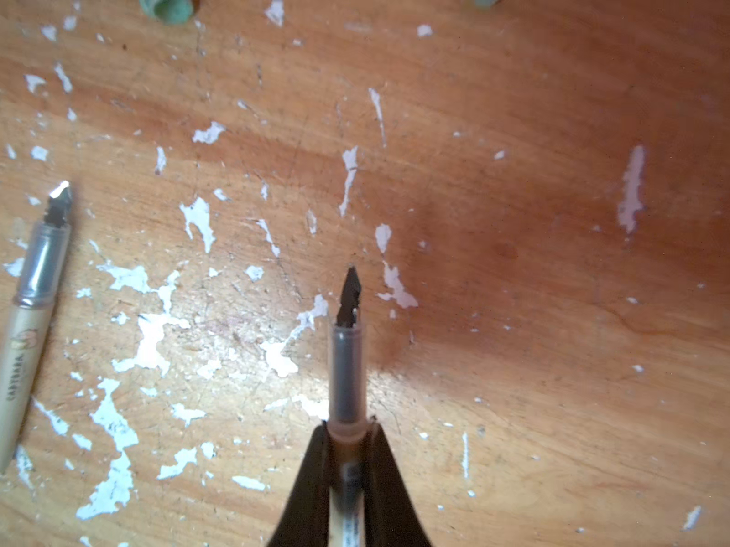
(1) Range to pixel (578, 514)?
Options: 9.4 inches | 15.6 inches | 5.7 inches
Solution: 5.7 inches
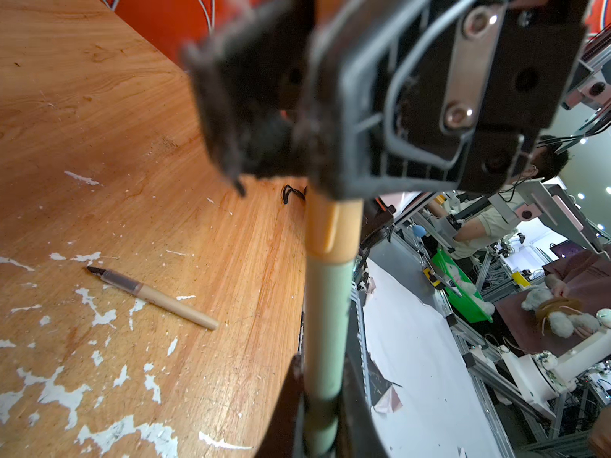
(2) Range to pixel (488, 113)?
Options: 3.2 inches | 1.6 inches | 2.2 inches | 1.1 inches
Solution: 3.2 inches
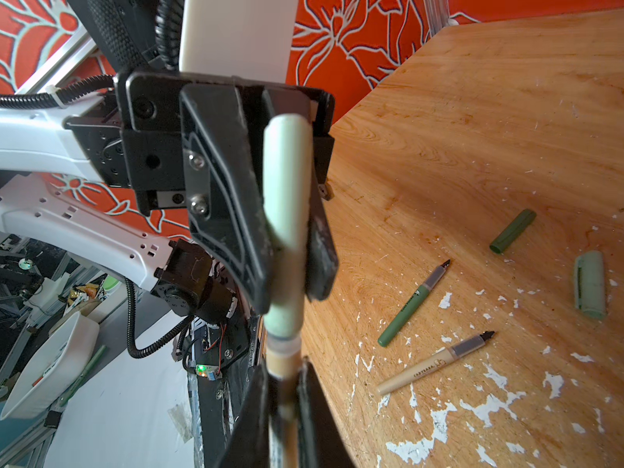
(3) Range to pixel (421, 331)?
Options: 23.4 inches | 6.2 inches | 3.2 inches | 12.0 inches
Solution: 12.0 inches
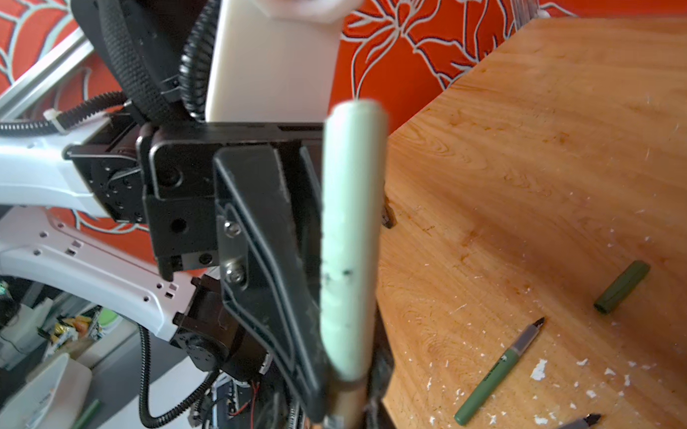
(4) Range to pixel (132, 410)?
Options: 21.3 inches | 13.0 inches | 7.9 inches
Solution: 21.3 inches
